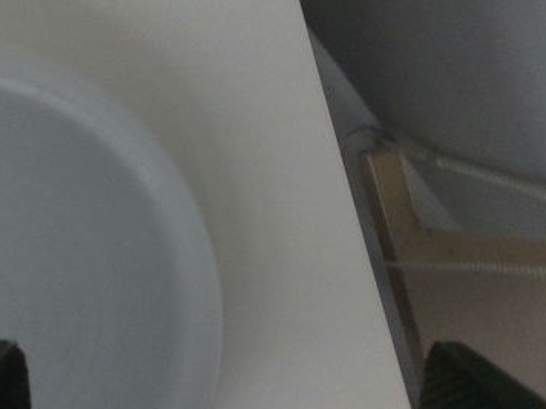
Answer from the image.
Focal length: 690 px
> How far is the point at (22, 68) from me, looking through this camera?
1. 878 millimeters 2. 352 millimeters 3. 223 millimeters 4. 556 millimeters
3
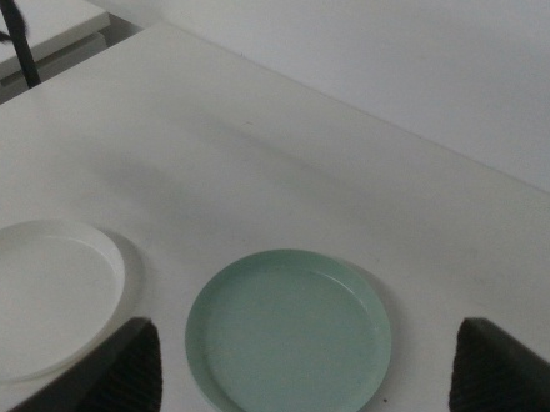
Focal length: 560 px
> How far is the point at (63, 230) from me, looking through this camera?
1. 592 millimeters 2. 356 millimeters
1
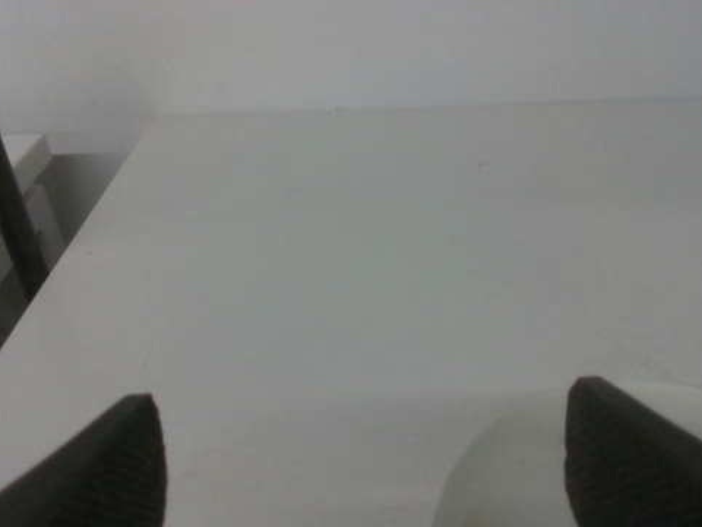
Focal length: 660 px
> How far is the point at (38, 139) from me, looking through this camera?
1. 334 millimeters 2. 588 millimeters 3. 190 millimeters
2
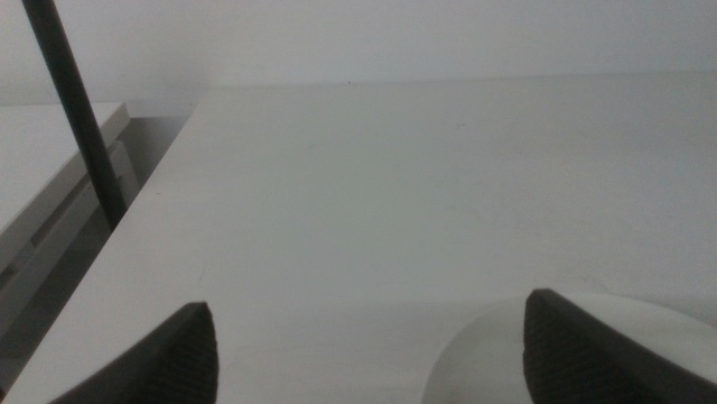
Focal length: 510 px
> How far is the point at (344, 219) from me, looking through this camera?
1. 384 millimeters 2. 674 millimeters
1
